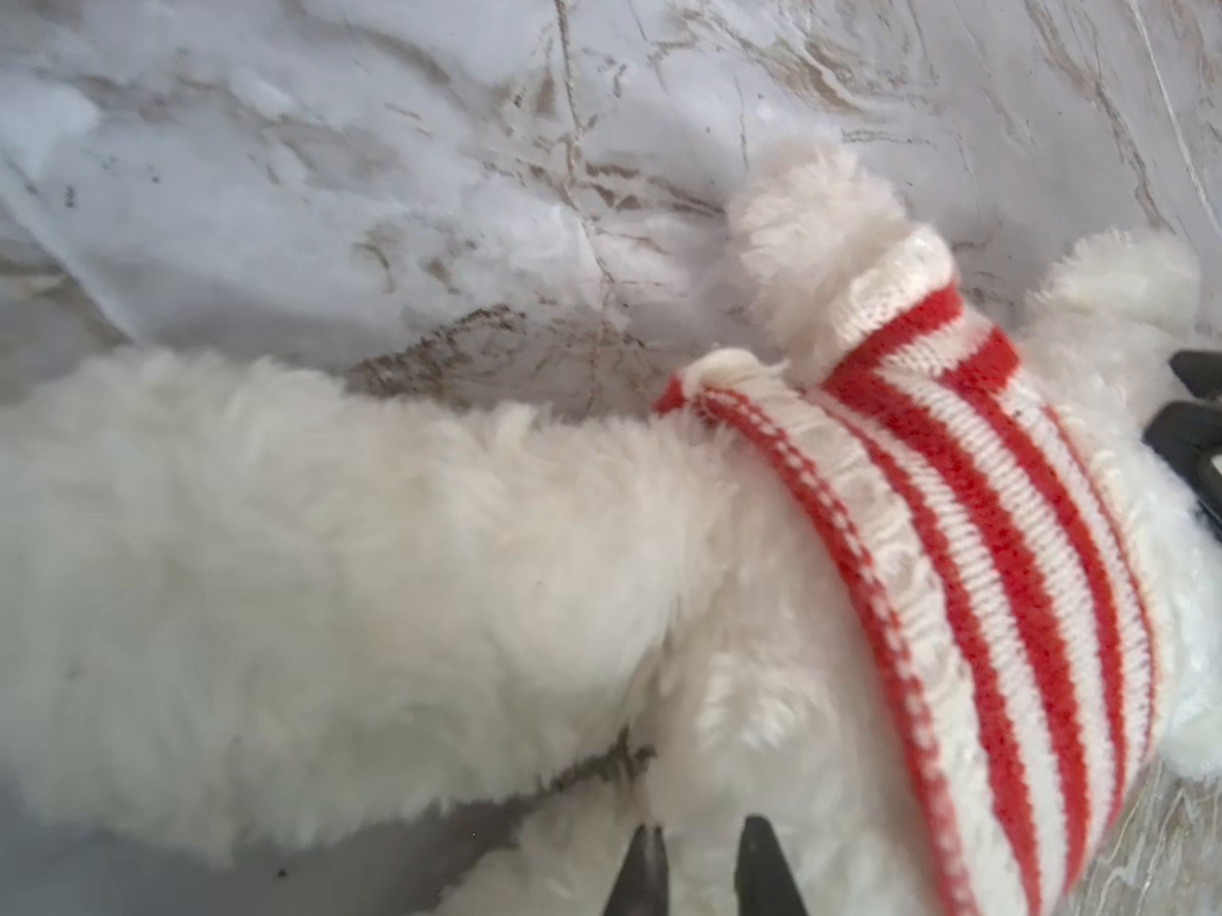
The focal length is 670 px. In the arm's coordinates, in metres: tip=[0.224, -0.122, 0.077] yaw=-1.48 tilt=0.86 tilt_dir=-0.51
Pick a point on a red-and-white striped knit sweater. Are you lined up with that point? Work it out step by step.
Red-and-white striped knit sweater: pixel (935, 467)
Where the gripper would land if it went straight down: (528, 785)
Gap right in the picture ≈ 0.039 m
Gap up in the picture ≈ 0.057 m
Picture right, in the arm's axes = (cos(yaw), sin(yaw)) = (cos(-1.48), sin(-1.48)) = (0.091, -0.996)
Picture up, in the arm's axes = (-sin(yaw), cos(yaw)) = (0.996, 0.091)
Move = gap right * picture right + gap up * picture up = 0.039 * (0.091, -0.996) + 0.057 * (0.996, 0.091) = (0.060, -0.034) m
Target = tip + move = (0.224, -0.122) + (0.060, -0.034) = (0.284, -0.156) m
Distance to move = sqrt(0.060^2 + (-0.034)^2) = 0.069 m
Lined up (within 0.02 m)? 0.069 >= 0.02, so no
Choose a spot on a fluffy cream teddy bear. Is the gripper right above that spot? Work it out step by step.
Fluffy cream teddy bear: pixel (274, 608)
Where the gripper would land if it went straight down: (528, 785)
Gap right in the picture ≈ -0.053 m
Gap up in the picture ≈ 0.034 m
Picture right, in the arm's axes = (cos(yaw), sin(yaw)) = (cos(-1.48), sin(-1.48)) = (0.091, -0.996)
Picture up, in the arm's axes = (-sin(yaw), cos(yaw)) = (0.996, 0.091)
Move = gap right * picture right + gap up * picture up = -0.053 * (0.091, -0.996) + 0.034 * (0.996, 0.091) = (0.029, 0.056) m
Target = tip + move = (0.224, -0.122) + (0.029, 0.056) = (0.253, -0.066) m
Distance to move = sqrt(0.029^2 + 0.056^2) = 0.063 m
Lined up (within 0.02 m)? 0.063 >= 0.02, so no
